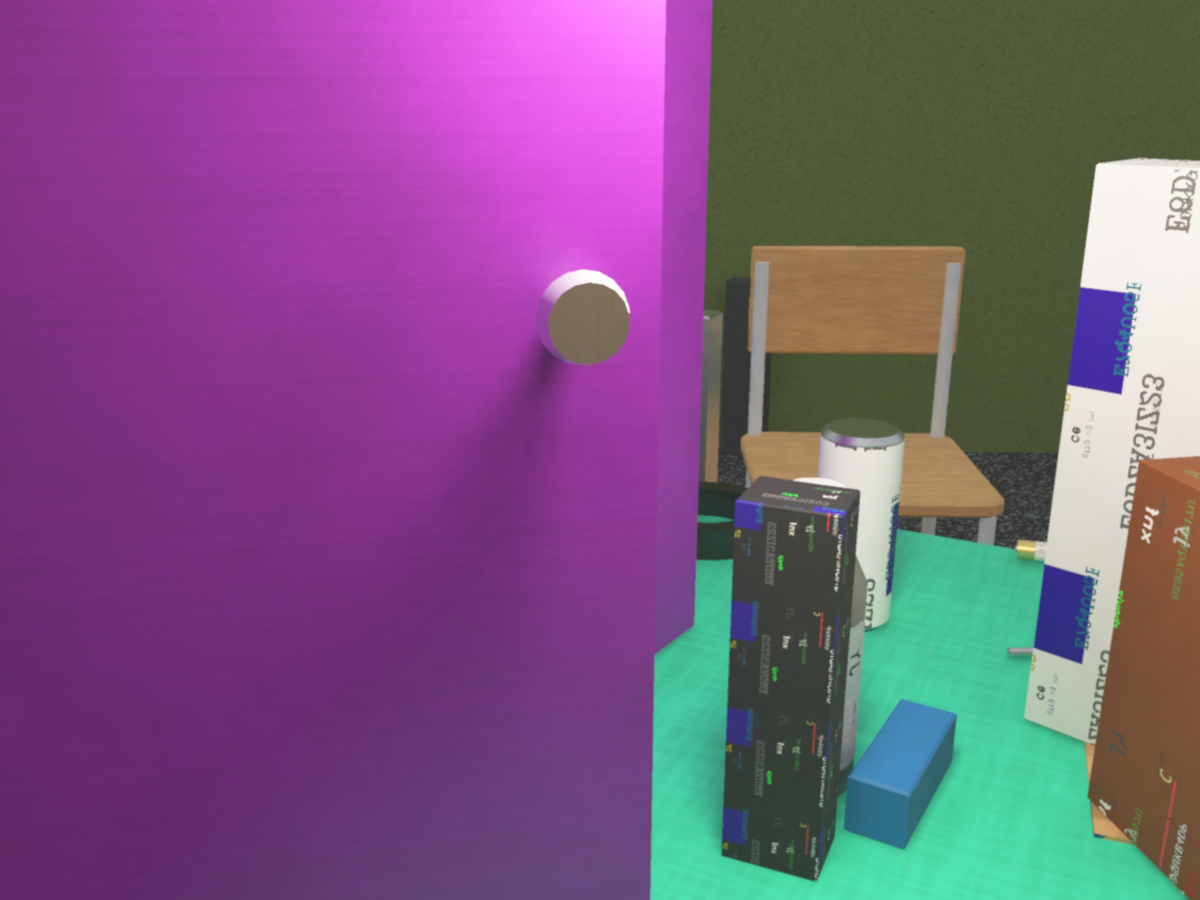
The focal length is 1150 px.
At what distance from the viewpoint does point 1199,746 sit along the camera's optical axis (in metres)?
0.493

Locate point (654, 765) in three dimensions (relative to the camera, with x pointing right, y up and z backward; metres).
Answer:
(0.029, -0.168, -0.609)

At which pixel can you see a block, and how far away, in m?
[900,773], 0.547 m

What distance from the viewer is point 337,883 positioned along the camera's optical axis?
0.396 metres

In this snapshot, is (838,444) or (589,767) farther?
(838,444)

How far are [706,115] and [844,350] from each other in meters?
1.743

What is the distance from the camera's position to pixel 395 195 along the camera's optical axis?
1.085 feet

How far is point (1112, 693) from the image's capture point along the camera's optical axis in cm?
55.1

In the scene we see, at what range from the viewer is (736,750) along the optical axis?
0.517 metres

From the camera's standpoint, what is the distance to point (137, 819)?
1.220 ft

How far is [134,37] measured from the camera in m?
0.304

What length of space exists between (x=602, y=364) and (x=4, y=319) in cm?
17.1

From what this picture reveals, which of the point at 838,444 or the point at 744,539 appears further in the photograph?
the point at 838,444

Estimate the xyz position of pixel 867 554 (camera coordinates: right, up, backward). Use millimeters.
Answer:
(171, -67, -733)

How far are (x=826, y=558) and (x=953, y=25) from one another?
330.4 centimetres

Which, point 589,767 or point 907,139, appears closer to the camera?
point 589,767

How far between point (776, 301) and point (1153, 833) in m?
1.854

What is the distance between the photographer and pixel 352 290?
336mm
